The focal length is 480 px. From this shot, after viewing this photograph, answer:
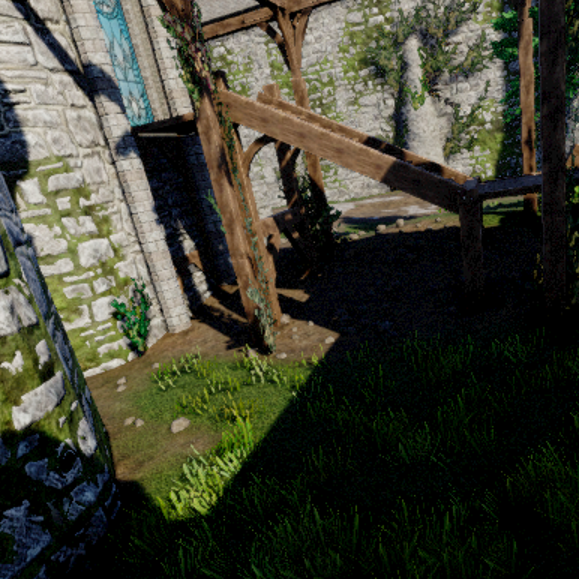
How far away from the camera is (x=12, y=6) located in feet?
35.5

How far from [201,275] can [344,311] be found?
5309 mm

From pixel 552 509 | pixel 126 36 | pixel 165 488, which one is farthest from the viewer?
pixel 126 36

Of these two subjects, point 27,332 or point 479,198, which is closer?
point 27,332

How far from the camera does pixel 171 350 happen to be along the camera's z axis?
40.2ft

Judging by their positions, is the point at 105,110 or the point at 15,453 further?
the point at 105,110

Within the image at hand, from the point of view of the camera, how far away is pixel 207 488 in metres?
5.49

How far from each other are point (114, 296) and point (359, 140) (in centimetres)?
737

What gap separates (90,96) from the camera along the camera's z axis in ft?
40.4

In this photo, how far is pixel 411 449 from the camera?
5.70 metres

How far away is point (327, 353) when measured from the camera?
983 centimetres

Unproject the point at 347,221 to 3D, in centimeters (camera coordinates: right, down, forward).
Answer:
(318, -343, 2598)

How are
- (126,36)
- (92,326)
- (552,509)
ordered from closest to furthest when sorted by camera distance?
(552,509) < (92,326) < (126,36)

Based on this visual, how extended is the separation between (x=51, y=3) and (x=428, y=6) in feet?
91.3

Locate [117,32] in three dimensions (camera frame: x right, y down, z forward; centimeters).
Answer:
(-423, -635, 1376)

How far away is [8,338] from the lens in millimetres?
5004

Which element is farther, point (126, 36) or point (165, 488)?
point (126, 36)

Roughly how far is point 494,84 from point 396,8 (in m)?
8.01

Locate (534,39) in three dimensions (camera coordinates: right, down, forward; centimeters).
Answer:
(662, -656, 1325)

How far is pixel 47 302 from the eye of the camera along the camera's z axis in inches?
266

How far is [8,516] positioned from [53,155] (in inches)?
331

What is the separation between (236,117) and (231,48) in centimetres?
3037

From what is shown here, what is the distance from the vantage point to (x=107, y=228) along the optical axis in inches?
477
